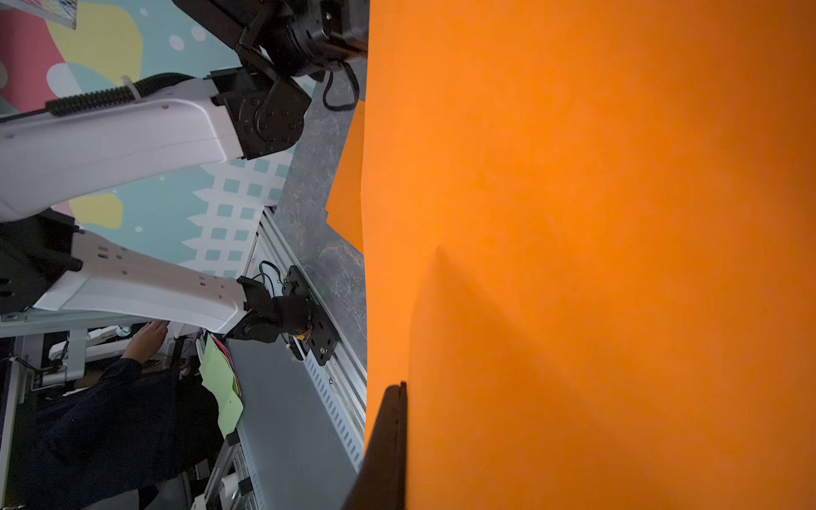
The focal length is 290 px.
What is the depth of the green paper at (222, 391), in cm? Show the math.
Real size: about 23.9 cm
Endpoints: (205, 347), (236, 425)
Size in the image = sqrt((236 - 205)^2 + (425 - 347)^2) = 84 px
Distance from the camera = focal length * real size / size in the image = 290 * 23.9 / 84 = 82.5 cm
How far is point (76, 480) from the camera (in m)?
0.69
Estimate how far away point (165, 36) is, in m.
0.47
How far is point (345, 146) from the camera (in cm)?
50.7
